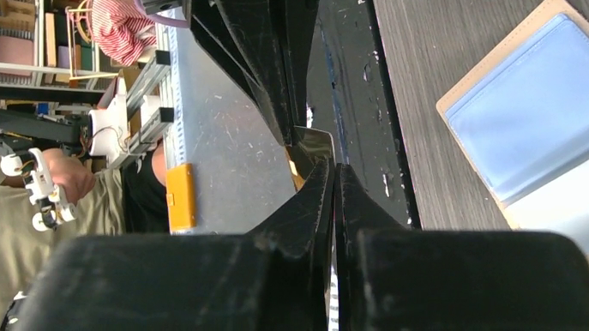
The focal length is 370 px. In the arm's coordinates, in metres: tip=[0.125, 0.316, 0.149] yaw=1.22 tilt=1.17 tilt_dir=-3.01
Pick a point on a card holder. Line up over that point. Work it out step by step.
Card holder: pixel (554, 105)
Where the gripper would land: (485, 163)
Error right in the picture ~ 0.043 m
Error up in the picture ~ 0.033 m
Picture right, in the arm's axes = (cos(yaw), sin(yaw)) = (cos(1.22), sin(1.22)) = (0.344, 0.939)
Picture up, in the arm's axes = (-sin(yaw), cos(yaw)) = (-0.939, 0.344)
Move = error right * picture right + error up * picture up = 0.043 * (0.344, 0.939) + 0.033 * (-0.939, 0.344) = (-0.016, 0.052) m
Target = tip + move = (0.125, 0.316) + (-0.016, 0.052) = (0.109, 0.368) m
Distance to move = sqrt((-0.016)**2 + 0.052**2) = 0.054 m
Lined up to begin with (within 0.02 m)? 0.054 >= 0.02, so no
